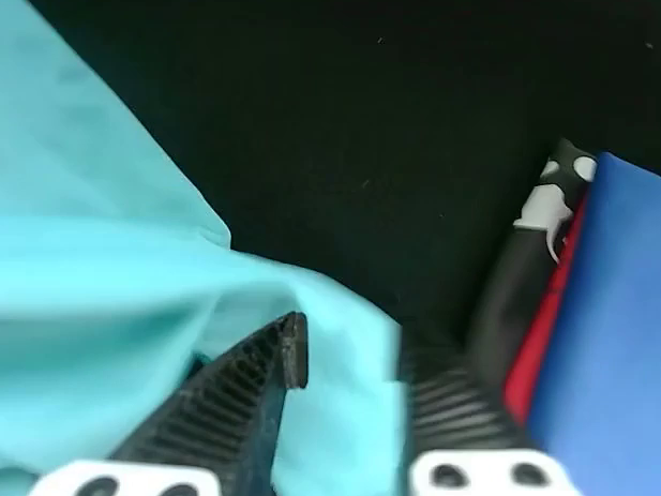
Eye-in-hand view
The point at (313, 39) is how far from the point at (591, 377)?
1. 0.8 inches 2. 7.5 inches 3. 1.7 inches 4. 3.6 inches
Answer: 2
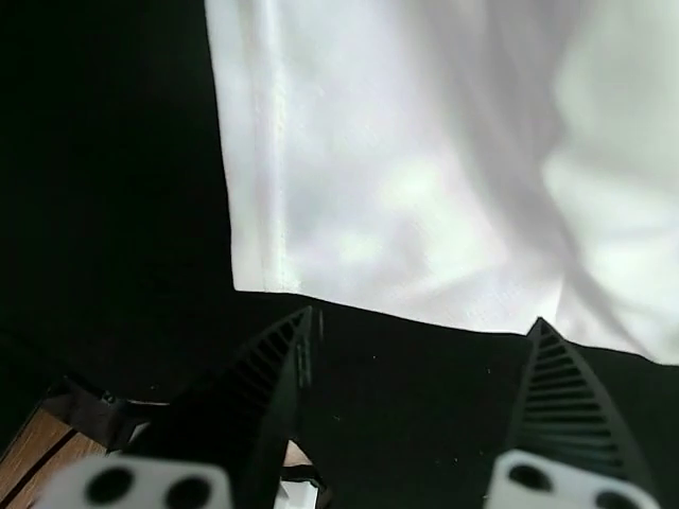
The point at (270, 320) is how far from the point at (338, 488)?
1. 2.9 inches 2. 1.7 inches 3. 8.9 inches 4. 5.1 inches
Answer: 4
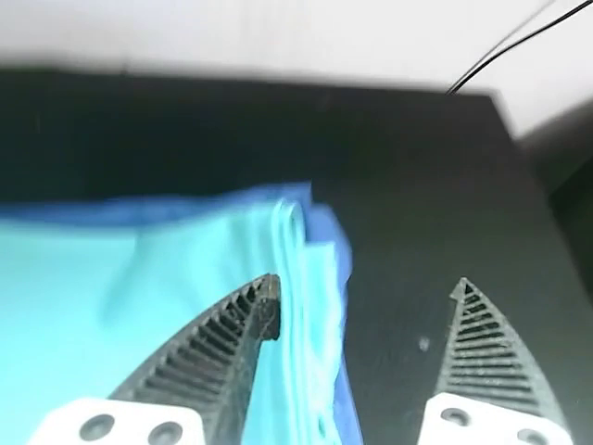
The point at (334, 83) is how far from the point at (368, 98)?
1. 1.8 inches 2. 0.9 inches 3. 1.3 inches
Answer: 3
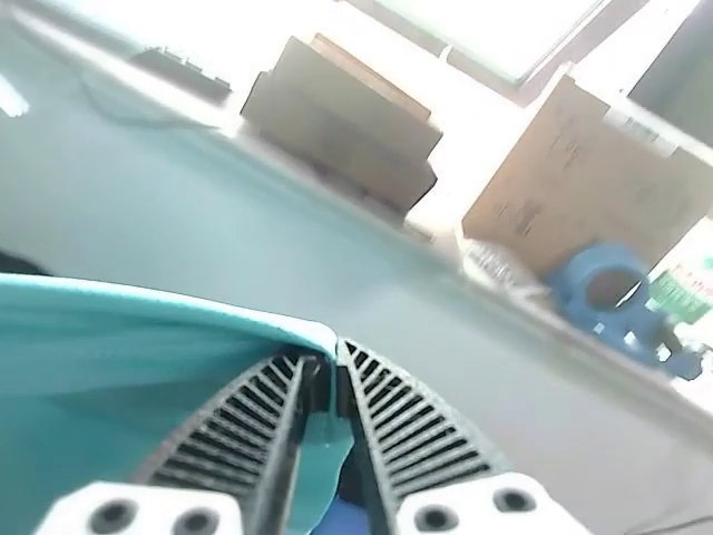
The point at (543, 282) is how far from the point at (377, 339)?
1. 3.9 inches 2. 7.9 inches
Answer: 2
